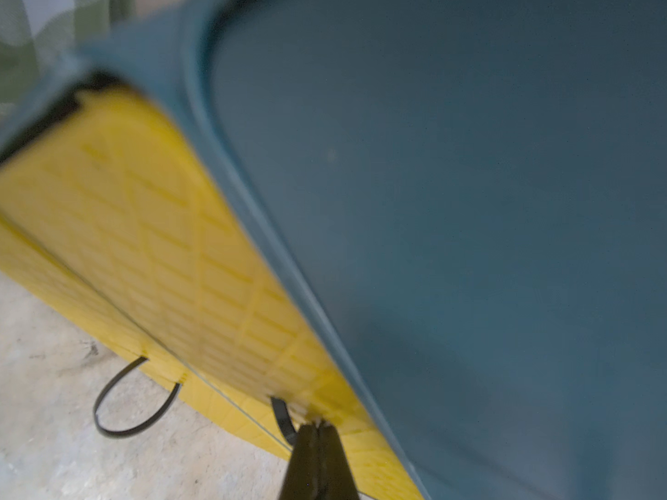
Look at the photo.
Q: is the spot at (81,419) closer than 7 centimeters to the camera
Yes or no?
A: No
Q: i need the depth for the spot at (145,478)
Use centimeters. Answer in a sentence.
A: Measured from the camera, the spot at (145,478) is 16.3 centimeters away.
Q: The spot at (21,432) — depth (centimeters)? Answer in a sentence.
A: The spot at (21,432) has a depth from the camera of 11.7 centimeters.
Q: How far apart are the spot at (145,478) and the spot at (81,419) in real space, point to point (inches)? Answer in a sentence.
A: The spot at (81,419) lies at a distance from the spot at (145,478) of about 2.1 inches.
